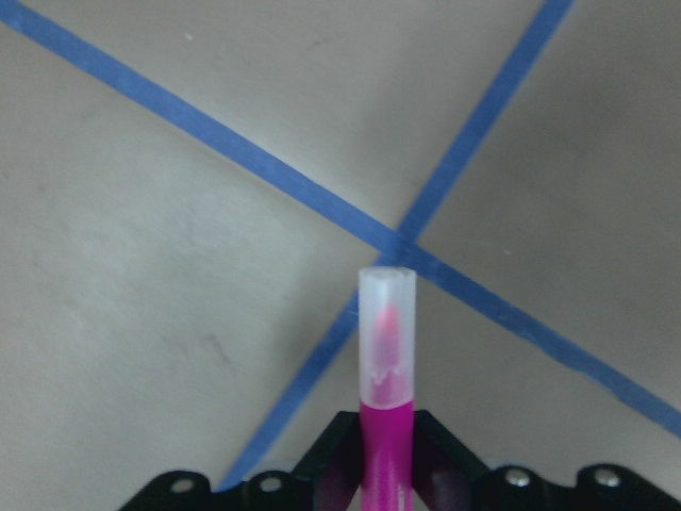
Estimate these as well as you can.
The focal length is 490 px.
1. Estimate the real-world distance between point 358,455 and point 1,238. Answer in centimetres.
16.7
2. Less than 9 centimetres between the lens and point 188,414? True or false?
false
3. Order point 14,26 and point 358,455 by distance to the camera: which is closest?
point 358,455
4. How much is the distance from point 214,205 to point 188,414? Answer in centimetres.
9.2
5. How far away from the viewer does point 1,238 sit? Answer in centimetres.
19.8
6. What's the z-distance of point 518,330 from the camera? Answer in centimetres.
21.2
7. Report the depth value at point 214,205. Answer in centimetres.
19.9
